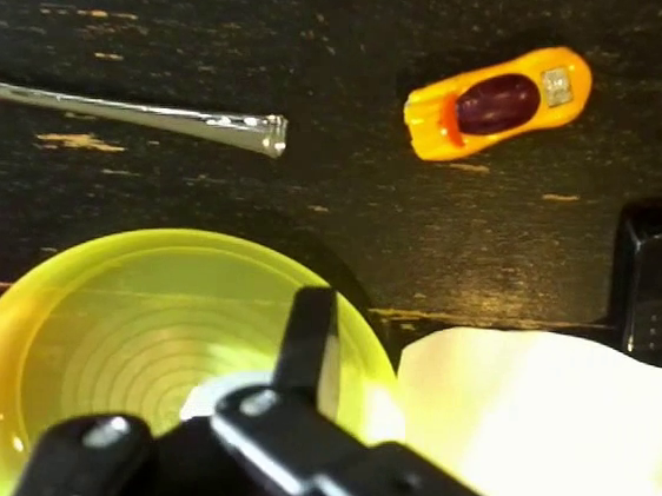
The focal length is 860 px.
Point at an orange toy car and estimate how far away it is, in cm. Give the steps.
Location: (507, 99)
Edge pixels: (410, 132), (591, 74)
Span in pixels = √((591 − 410)² + (132 − 74)²) = 190 px
Real span ≈ 7.5 cm
Distance = focal length × real span ÷ span in pixels = 860 × 7.5 ÷ 190 = 33.9 cm
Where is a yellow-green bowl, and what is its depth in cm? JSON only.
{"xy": [146, 315], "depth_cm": 36.6}
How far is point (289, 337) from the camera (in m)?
0.136
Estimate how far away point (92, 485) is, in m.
0.098
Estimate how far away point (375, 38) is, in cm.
33.9
